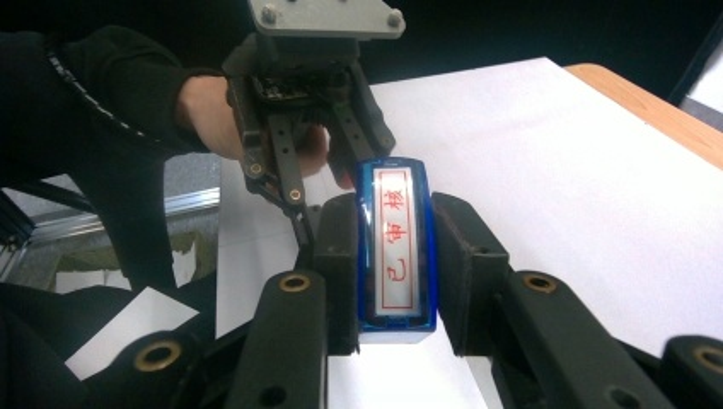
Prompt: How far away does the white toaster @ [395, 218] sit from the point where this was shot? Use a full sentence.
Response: I'd need a view that shows the white toaster, and this one doesn't.

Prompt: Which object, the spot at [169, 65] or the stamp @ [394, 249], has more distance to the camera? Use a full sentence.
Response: Comparing the stamp @ [394, 249] and the spot at [169, 65], the more distant object is the spot at [169, 65].

